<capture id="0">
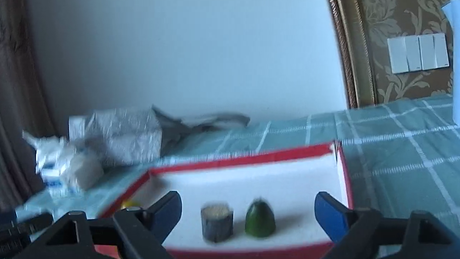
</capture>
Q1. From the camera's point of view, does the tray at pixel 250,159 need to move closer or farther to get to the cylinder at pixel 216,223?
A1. Closer.

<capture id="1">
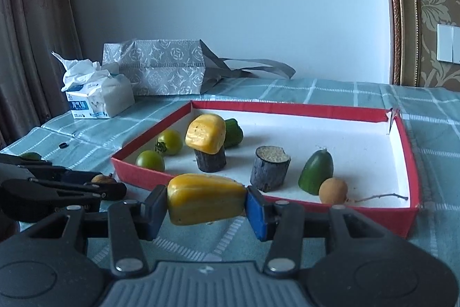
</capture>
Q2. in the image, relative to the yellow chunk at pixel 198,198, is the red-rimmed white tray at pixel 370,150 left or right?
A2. Right.

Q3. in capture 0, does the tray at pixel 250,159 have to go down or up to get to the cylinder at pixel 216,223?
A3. Down.

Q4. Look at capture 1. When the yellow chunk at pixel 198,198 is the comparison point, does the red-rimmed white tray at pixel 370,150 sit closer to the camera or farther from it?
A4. Farther.

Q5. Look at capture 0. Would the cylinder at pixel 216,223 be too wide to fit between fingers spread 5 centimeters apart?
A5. No.

